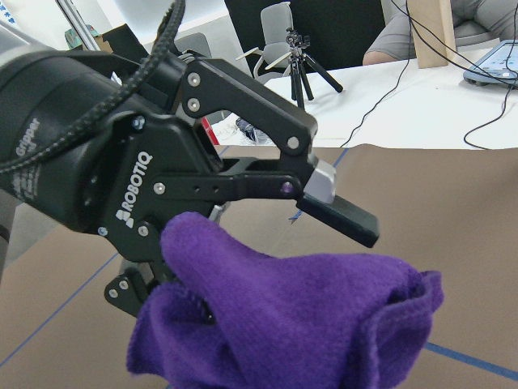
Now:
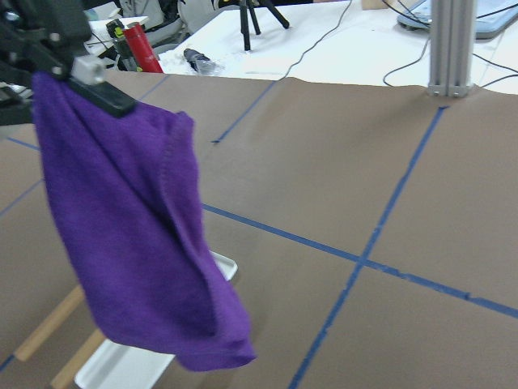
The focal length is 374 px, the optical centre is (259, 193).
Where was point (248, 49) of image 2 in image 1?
hidden
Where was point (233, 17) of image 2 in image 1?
[283, 84]
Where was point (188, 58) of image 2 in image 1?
[242, 127]
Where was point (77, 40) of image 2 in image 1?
moved
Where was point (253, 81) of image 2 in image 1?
[322, 149]
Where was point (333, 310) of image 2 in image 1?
out of view
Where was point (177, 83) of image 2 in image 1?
[238, 155]
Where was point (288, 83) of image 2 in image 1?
[363, 150]
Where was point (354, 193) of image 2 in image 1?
[484, 282]
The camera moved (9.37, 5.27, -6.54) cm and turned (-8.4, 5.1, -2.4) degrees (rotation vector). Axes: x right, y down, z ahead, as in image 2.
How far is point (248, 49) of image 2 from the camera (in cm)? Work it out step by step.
In image 1: hidden, so can't triangulate
Depth by eye ~ 134.1 cm
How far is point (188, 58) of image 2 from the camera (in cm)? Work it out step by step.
In image 1: (242, 127)
Lens distortion: small
With the camera's turn undone = (242, 127) rotated by (8.4, -5.1, 2.4) degrees = (211, 66)
Parallax in x = 211 - 188 = 23 px
Pixels from centre = 211 - 259 = -48 px
Depth = (focal length * move right - pixels from centre * move ahead) / parallax = (374 * 9.37 - (-48) * (-6.54)) / 23 = (3504.38 - 313.92) / 23 = 3190.46 / 23 = 138.7 cm
